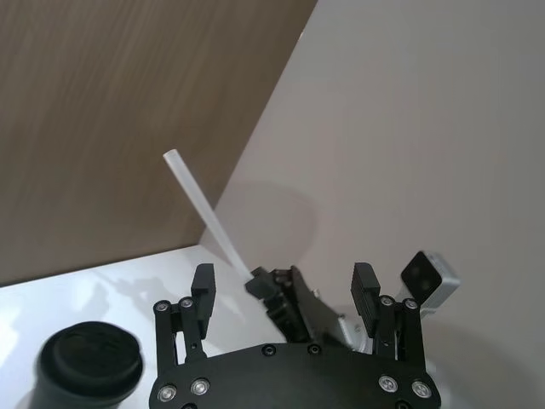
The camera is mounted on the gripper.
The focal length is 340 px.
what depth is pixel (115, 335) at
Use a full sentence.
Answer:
From the lens, pixel (115, 335) is about 325 mm away.
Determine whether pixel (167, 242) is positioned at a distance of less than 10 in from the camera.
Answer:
Nope.
